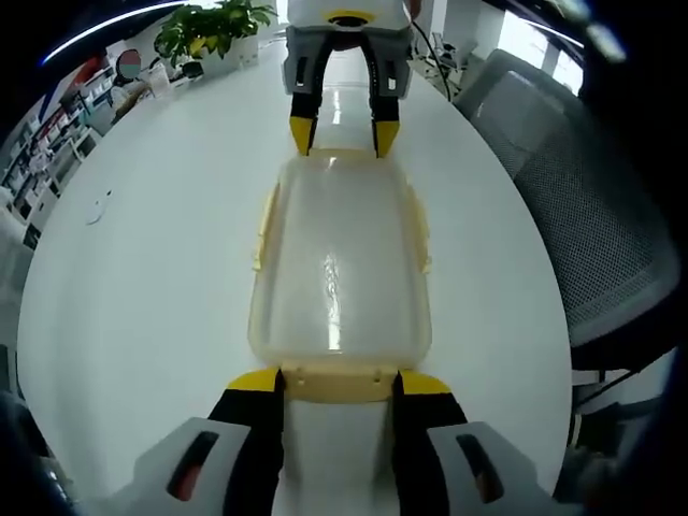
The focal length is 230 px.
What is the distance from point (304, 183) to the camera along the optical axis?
175 millimetres

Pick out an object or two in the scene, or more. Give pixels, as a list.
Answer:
- white desk (141, 302)

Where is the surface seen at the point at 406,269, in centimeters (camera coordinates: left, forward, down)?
(-4.3, 14.3, 0.2)

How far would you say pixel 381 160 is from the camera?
0.192 meters

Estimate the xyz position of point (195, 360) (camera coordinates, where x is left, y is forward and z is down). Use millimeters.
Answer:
(99, 122, 65)

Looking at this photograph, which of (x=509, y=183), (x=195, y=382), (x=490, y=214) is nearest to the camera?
(x=195, y=382)

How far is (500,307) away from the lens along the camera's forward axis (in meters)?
0.140

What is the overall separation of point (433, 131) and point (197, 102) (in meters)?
0.492

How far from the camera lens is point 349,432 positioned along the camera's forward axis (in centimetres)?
10.7

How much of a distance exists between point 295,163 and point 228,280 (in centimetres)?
11.8

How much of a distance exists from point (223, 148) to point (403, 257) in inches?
9.56

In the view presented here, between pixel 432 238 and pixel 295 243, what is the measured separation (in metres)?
0.103

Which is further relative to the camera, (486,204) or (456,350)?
(486,204)

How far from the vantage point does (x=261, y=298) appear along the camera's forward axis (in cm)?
13.6

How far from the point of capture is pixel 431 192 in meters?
0.188

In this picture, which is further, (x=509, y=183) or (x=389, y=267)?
(x=509, y=183)

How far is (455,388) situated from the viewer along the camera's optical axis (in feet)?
0.384

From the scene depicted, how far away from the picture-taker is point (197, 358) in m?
0.123
